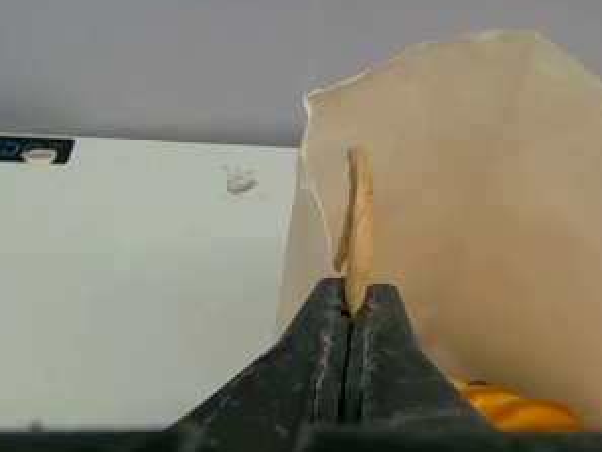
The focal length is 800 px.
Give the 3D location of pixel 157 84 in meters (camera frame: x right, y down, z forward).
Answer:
(-0.123, -0.124, 0.708)

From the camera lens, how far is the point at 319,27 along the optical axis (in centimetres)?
65.9

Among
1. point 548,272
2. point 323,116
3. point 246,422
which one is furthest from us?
point 548,272

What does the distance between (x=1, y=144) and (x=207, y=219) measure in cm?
20.9

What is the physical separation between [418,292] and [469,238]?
55 mm

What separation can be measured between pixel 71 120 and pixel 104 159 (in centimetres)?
4.7

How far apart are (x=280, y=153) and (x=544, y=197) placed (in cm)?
39.7

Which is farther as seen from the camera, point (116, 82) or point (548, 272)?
point (116, 82)

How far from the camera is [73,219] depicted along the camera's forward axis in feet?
2.229

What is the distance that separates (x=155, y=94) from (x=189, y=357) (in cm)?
25.1

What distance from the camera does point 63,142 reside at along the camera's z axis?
74.5 centimetres

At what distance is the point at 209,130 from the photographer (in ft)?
2.442

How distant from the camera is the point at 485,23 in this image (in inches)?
25.50

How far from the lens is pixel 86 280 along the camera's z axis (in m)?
0.636

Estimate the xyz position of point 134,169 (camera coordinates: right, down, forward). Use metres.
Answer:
(-0.145, -0.051, 0.724)

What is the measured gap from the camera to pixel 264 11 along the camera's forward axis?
0.650m

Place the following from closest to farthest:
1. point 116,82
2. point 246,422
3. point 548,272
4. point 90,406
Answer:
1. point 246,422
2. point 548,272
3. point 90,406
4. point 116,82

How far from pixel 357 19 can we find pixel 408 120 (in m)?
0.312

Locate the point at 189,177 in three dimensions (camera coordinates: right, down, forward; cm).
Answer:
(-9.7, -4.3, 71.8)

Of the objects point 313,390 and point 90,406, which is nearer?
point 313,390

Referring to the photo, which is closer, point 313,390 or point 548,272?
point 313,390

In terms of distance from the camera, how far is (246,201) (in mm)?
700

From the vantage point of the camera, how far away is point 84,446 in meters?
0.037
